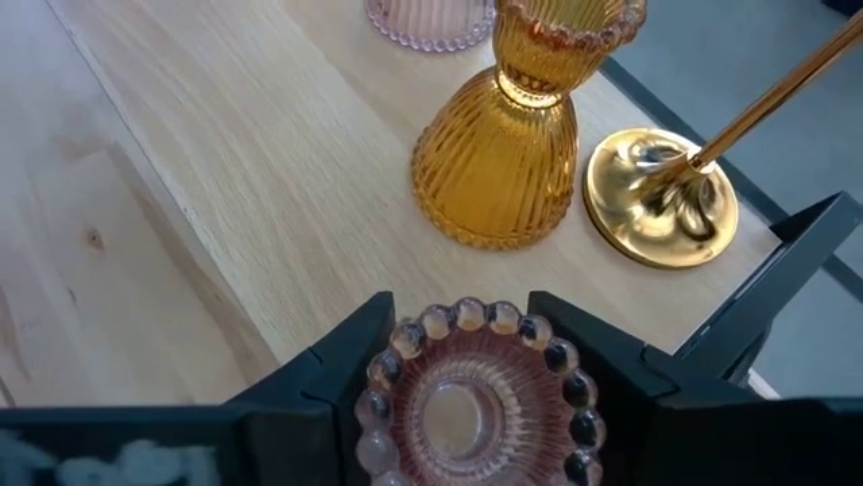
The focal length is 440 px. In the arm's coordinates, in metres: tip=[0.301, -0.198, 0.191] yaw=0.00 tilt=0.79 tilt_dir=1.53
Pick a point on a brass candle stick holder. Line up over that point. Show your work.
Brass candle stick holder: at (661, 200)
Spot straight below the gripper: (451, 353)
Error right in the picture ~ 0.084 m
Error up in the picture ~ 0.059 m
Picture right, in the arm's axes = (cos(yaw), sin(yaw)) = (cos(0.00), sin(0.00)) = (1.000, 0.000)
Picture up, in the arm's axes = (-sin(yaw), cos(yaw)) = (0.000, 1.000)
Move = error right * picture right + error up * picture up = 0.084 * (1.000, 0.000) + 0.059 * (0.000, 1.000) = (0.084, 0.059) m
Target = tip + move = (0.301, -0.198) + (0.084, 0.059) = (0.385, -0.139) m
Distance to move = sqrt(0.084**2 + 0.059**2) = 0.103 m
Already lined up (within 0.02 m)? 0.103 >= 0.02, so no
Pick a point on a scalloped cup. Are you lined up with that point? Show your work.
Scalloped cup: at (478, 416)
Spot straight below the gripper: (451, 353)
Error right in the picture ~ -0.005 m, ignoring height (the point only appears right of the landing spot because of the viewpoint)
Error up in the picture ~ -0.025 m
Picture right, in the arm's axes = (cos(yaw), sin(yaw)) = (cos(0.00), sin(0.00)) = (1.000, 0.000)
Picture up, in the arm's axes = (-sin(yaw), cos(yaw)) = (0.000, 1.000)
Move = error right * picture right + error up * picture up = -0.005 * (1.000, 0.000) + (-0.025) * (0.000, 1.000) = (-0.005, -0.025) m
Target = tip + move = (0.301, -0.198) + (-0.005, -0.025) = (0.296, -0.223) m
Distance to move = sqrt((-0.005)**2 + (-0.025)**2) = 0.025 m
Lined up (within 0.02 m)? 0.025 >= 0.02, so no
